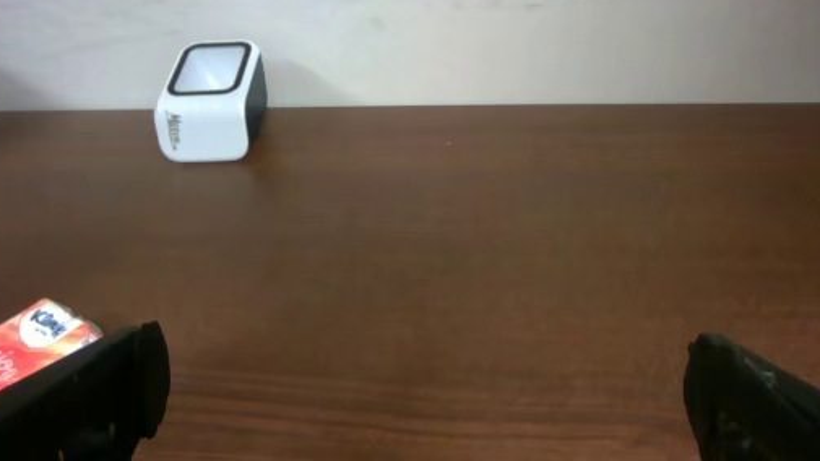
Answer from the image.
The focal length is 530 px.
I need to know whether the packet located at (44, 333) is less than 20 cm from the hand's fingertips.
no

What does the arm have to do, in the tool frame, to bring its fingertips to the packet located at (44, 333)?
21.4 cm to the left, 14.1 cm down and 16.1 cm forward

